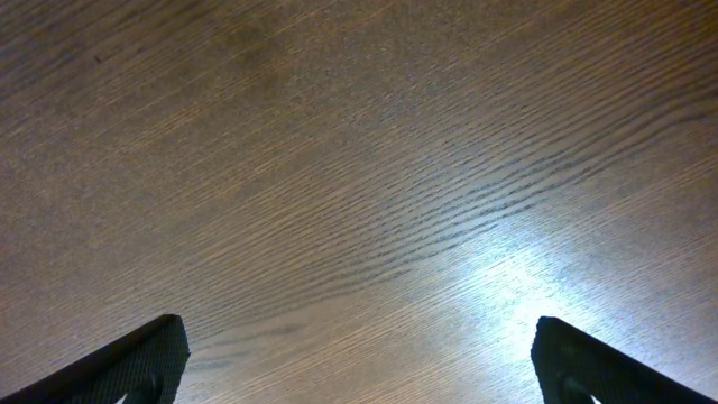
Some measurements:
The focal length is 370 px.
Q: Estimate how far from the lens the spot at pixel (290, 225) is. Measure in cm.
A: ~20.4 centimetres.
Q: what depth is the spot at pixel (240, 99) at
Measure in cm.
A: ~18.2 centimetres.
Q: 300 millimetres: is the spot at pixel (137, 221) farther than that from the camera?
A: No.
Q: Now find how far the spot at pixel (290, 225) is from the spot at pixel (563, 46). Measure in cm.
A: ~17.3 centimetres.
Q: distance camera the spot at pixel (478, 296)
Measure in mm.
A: ~228 millimetres.
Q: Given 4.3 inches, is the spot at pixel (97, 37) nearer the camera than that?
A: No.
